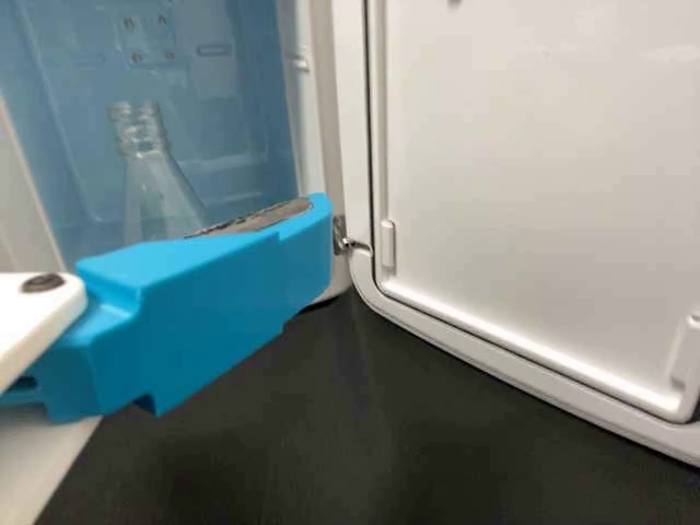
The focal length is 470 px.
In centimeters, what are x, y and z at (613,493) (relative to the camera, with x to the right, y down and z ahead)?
(13.0, 11.2, 23.4)

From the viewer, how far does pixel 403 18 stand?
10.44 inches

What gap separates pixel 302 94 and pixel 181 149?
0.677 ft

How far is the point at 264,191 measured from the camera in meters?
0.56

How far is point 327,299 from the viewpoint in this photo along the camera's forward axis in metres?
0.40

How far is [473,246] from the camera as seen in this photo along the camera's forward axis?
286 millimetres

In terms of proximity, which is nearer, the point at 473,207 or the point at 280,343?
the point at 473,207

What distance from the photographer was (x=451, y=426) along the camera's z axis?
10.87 inches

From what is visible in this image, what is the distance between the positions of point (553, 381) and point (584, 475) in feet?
0.16

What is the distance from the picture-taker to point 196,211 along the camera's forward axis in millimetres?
383

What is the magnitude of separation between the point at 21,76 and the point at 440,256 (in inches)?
15.00

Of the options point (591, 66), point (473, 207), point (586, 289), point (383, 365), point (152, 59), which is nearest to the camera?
point (591, 66)

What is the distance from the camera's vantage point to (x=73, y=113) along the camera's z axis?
45.6 centimetres

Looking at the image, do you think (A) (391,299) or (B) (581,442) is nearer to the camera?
(B) (581,442)

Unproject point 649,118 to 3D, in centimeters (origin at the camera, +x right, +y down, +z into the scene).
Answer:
(12.4, -5.9, 19.7)

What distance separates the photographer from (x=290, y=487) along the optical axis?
249 millimetres

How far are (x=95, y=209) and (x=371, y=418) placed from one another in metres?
0.38

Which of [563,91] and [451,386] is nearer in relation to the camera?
[563,91]

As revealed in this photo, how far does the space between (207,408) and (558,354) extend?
213 mm

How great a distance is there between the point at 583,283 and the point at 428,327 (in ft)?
0.38

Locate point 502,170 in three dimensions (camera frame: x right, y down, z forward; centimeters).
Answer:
(8.3, -5.0, 25.3)

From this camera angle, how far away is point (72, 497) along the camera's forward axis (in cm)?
25.4

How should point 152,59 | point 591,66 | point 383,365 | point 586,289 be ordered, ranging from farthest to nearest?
point 152,59 > point 383,365 > point 586,289 > point 591,66
